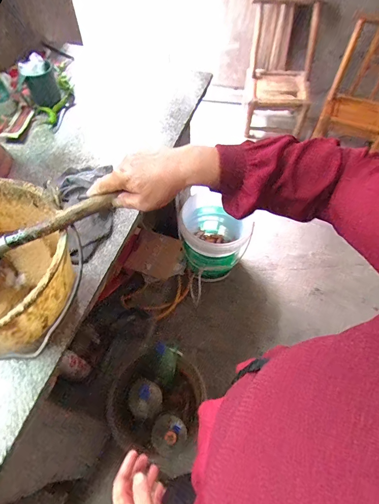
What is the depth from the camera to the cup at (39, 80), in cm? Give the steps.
Edge pixels: (29, 55), (54, 106)
True size across the view ≈ 15.5 cm
Apparent size = √((54 − 29)² + (106 − 55)²) = 57 px
Focal length ≈ 310 px
Distance from the camera = focal length × true size ÷ apparent size = 310 × 15.5 ÷ 57 = 84.3 cm
